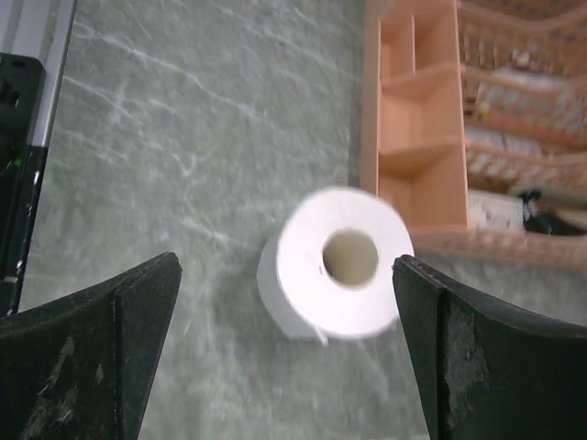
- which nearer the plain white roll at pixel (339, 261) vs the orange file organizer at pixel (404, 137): the plain white roll
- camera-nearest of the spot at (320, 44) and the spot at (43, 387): the spot at (43, 387)
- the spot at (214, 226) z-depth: 33.5 centimetres
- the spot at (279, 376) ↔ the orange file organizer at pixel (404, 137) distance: 26.8 centimetres
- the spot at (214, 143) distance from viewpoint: 35.6 centimetres
